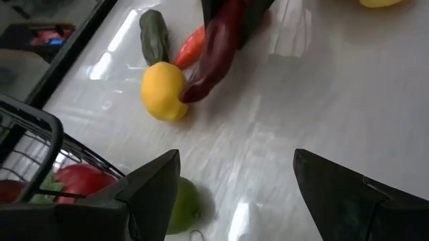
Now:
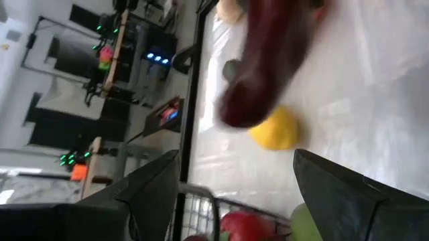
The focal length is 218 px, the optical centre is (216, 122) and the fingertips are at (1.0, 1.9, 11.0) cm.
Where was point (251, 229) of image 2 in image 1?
[94, 187]
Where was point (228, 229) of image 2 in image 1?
[65, 181]
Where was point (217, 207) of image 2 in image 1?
[57, 148]
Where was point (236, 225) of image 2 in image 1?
[79, 179]
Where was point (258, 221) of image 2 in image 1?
[107, 182]
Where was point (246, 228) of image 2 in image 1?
[89, 185]
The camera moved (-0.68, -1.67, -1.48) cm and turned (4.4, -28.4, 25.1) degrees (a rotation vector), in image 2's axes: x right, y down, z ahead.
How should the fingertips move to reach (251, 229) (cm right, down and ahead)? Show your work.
Same point in image 1: (94, 187)
Lens distortion: small
With the camera's turn undone = (94, 187) rotated by (-4.4, 28.4, -25.1) degrees = (246, 218)
Disparity in y = 218 - 229 = -11 px
Pixels from centre = 218 - 122 = 96 px
Depth = (focal length · move down - pixels from centre · move ahead) / disparity = (218 · (-1.67) - 96 · (-1.48)) / (-11) = (-364.06 - (-142.08)) / (-11) = -221.98 / (-11) = 20.2 cm
Right of the camera = (x - centre x) · depth / focal length = (251 - 216) · 20.2 / 218 = 3.2 cm
Down from the camera = (y - centre y) · depth / focal length = (229 - 122) · 20.2 / 218 = 9.9 cm
Offset = (right, down, depth) - fingertips = (3.2, 9.9, 20.2) - (1.0, 1.9, 11.0) = (2.2, 8.0, 9.2) cm
Is that point where the fingertips would close? no
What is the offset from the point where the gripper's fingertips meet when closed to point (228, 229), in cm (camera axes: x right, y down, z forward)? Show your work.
Same point in image 1: (65, 181)
Lens distortion: small
With the camera's turn undone = (65, 181) rotated by (-4.4, 28.4, -25.1) degrees = (223, 219)
Disparity in y = 219 - 229 = -10 px
Pixels from centre = 219 - 122 = 97 px
Depth = (focal length · move down - pixels from centre · move ahead) / disparity = (218 · (-1.67) - 97 · (-1.48)) / (-10) = (-364.06 - (-143.56)) / (-10) = -220.5 / (-10) = 22.1 cm
Right of the camera = (x - centre x) · depth / focal length = (228 - 216) · 22.1 / 218 = 1.2 cm
Down from the camera = (y - centre y) · depth / focal length = (229 - 122) · 22.1 / 218 = 10.8 cm
Offset = (right, down, depth) - fingertips = (1.2, 10.8, 22.1) - (1.0, 1.9, 11.0) = (0.2, 8.9, 11.1) cm
Is that point where the fingertips would close? no
